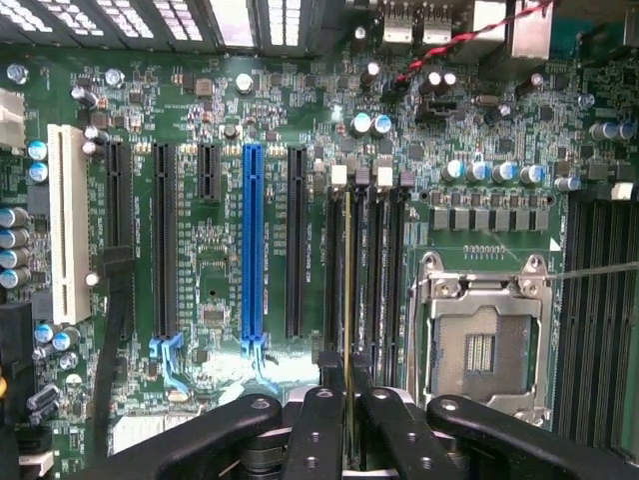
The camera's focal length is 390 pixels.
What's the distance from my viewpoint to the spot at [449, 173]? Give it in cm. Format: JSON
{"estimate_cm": 18.8}

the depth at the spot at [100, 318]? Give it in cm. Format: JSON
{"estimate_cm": 18.7}

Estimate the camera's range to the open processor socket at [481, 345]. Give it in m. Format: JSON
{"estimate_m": 0.201}

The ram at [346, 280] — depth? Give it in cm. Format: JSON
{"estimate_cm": 18.2}

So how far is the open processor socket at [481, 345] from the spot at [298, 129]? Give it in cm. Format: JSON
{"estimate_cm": 14.3}

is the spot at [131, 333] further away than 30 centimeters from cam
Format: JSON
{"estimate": false}

